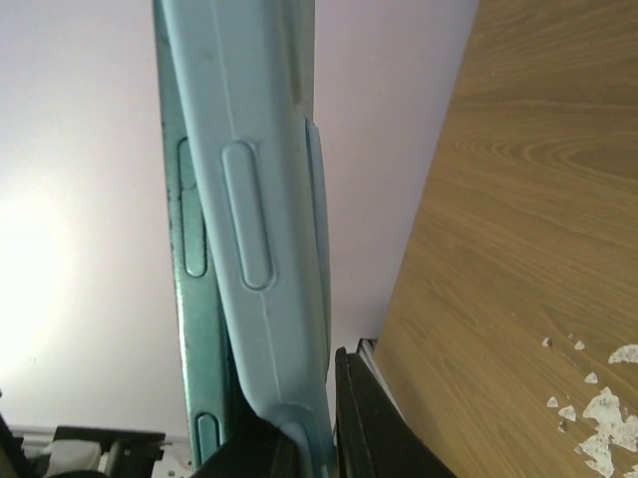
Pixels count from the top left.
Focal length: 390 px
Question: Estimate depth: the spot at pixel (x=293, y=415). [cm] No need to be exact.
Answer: 6

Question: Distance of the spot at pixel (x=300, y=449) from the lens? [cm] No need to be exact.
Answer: 6

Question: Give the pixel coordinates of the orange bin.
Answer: No orange bin in view.

